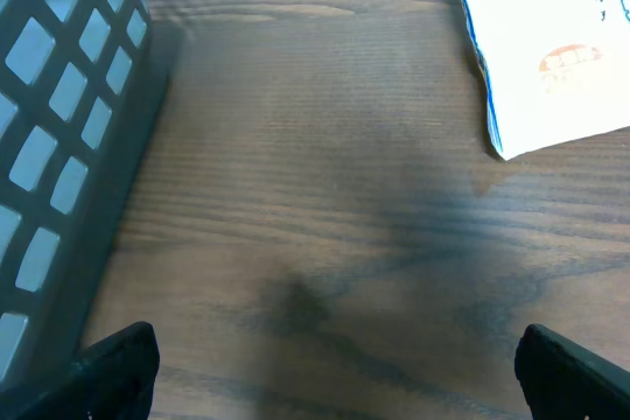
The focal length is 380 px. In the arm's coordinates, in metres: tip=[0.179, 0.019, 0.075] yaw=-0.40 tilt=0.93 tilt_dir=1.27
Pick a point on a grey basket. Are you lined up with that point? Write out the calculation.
Grey basket: pixel (63, 85)
Where the gripper would land, going straight down: (356, 370)
Gap right in the picture ≈ -0.119 m
Gap up in the picture ≈ 0.108 m
Picture right, in the arm's axes = (cos(yaw), sin(yaw)) = (cos(-0.40), sin(-0.40)) = (0.921, -0.389)
Picture up, in the arm's axes = (-sin(yaw), cos(yaw)) = (0.389, 0.921)
Move = gap right × picture right + gap up × picture up = -0.119 × (0.921, -0.389) + 0.108 × (0.389, 0.921) = (-0.068, 0.146) m
New position = tip + move = (0.179, 0.019) + (-0.068, 0.146) = (0.111, 0.165) m
Distance to move = √((-0.068)² + 0.146²) = 0.161 m
Lined up (within 0.02 m)? 0.161 ≥ 0.02, so no
